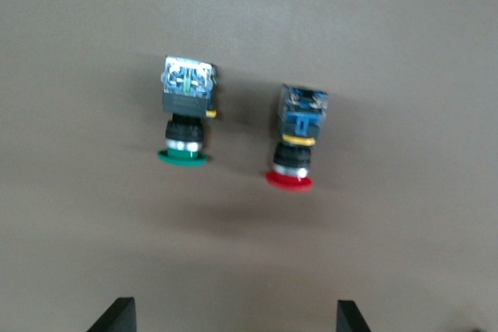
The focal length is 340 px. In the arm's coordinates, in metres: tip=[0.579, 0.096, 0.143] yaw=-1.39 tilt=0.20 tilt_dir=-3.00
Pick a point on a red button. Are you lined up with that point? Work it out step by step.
Red button: pixel (294, 139)
Where the gripper would land: (248, 200)
Gap right in the image ≈ 0.036 m
Gap up in the image ≈ 0.062 m
Image right, in the arm's axes = (cos(yaw), sin(yaw)) = (cos(-1.39), sin(-1.39)) = (0.180, -0.984)
Image up, in the arm's axes = (-sin(yaw), cos(yaw)) = (0.984, 0.180)
Move = gap right × image right + gap up × image up = 0.036 × (0.180, -0.984) + 0.062 × (0.984, 0.180) = (0.067, -0.024) m
Goal = tip + move = (0.579, 0.096) + (0.067, -0.024) = (0.646, 0.072) m
Distance to move = √(0.067² + (-0.024)²) = 0.071 m
Lined up (within 0.02 m)? 0.071 ≥ 0.02, so no
